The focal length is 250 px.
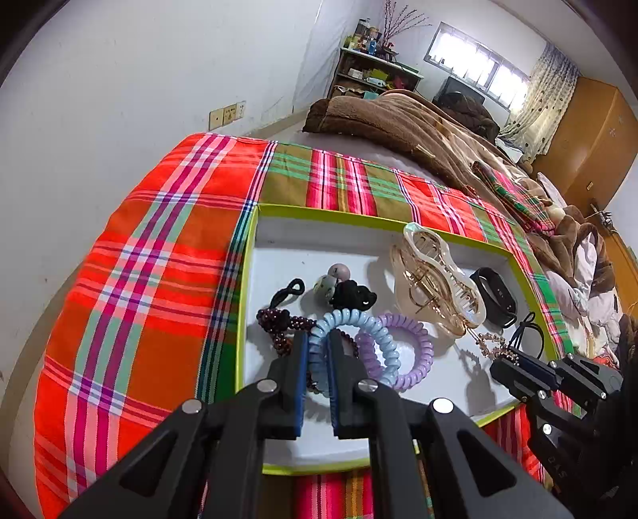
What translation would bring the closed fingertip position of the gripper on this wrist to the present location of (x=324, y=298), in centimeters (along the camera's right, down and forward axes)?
(0.6, -2.1, 1.7)

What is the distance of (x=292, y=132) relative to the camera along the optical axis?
4.643 ft

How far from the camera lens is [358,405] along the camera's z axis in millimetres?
72

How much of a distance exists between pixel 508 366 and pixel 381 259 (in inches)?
5.20

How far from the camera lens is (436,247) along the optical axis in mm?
169

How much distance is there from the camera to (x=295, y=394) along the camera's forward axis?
0.075 metres

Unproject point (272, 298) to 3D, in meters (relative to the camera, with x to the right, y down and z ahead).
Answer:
(-0.026, 0.014, 0.144)

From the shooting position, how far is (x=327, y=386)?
0.368 feet

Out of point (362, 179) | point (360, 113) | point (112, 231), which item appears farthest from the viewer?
point (360, 113)

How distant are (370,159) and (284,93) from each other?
125.7 cm

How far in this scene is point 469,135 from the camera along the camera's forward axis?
1.190 m

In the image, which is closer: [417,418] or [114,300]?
[417,418]

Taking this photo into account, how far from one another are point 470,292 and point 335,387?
5.11 inches

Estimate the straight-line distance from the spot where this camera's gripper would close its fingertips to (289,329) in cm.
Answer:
1.5

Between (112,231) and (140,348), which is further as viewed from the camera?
(112,231)

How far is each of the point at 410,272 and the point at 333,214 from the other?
6.7 centimetres

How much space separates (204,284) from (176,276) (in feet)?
0.070

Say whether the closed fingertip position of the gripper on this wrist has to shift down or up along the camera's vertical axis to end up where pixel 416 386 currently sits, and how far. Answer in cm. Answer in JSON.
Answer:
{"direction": "down", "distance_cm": 3.7}

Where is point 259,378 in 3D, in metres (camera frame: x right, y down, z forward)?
(-0.030, 0.055, 0.120)

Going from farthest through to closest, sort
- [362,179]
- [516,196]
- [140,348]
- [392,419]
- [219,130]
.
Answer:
[219,130]
[516,196]
[362,179]
[140,348]
[392,419]

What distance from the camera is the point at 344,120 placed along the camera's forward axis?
0.360m

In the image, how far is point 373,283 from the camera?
6.97 inches

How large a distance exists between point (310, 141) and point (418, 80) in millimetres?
2063

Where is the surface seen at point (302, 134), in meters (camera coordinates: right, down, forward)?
(-0.023, -0.245, 0.381)

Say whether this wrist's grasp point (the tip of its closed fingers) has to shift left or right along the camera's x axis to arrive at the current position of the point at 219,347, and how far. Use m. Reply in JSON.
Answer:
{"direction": "left", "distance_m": 0.053}

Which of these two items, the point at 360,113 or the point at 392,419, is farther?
the point at 360,113

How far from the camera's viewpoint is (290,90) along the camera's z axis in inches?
47.74
